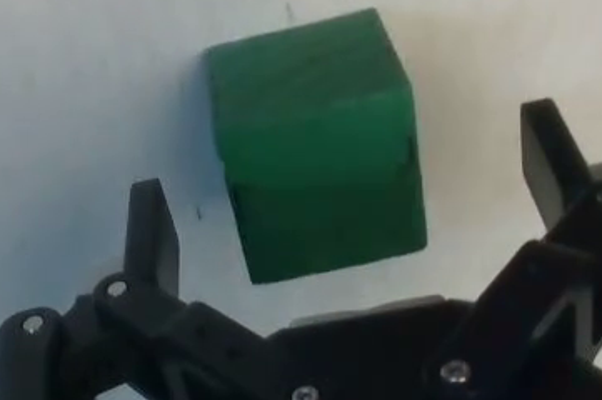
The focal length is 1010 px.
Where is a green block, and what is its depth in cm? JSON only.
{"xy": [316, 124], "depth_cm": 24.4}
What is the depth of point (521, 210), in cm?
32.2
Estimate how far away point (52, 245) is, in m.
0.325
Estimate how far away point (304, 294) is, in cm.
33.9
